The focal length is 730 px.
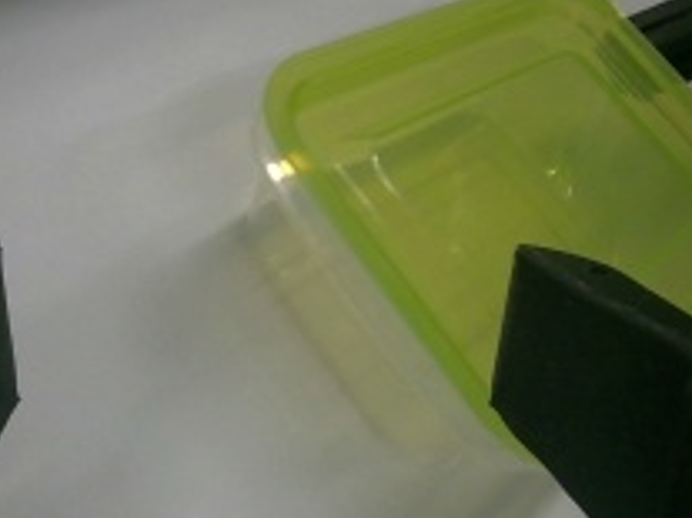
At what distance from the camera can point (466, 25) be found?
0.724 feet

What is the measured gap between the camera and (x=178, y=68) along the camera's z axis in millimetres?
225

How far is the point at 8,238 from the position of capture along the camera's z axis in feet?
0.553

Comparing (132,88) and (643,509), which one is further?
(132,88)

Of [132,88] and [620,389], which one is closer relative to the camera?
[620,389]

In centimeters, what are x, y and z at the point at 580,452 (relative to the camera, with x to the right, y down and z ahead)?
(2.9, 2.5, 9.8)

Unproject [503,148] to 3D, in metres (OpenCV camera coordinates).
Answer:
(0.045, -0.032, 0.231)

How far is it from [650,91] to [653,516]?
0.579 feet

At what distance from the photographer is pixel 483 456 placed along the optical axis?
207 mm

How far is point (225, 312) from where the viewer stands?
7.45 inches

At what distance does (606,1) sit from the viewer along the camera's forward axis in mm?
237

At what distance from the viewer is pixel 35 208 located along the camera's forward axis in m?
0.177

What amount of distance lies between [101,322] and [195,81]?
0.091 meters

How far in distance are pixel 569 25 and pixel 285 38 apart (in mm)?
88

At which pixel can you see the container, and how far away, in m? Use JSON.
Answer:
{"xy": [536, 172], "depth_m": 0.232}

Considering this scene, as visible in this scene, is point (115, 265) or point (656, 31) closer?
point (115, 265)

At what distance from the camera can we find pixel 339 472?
0.182m

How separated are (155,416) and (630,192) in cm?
15.5
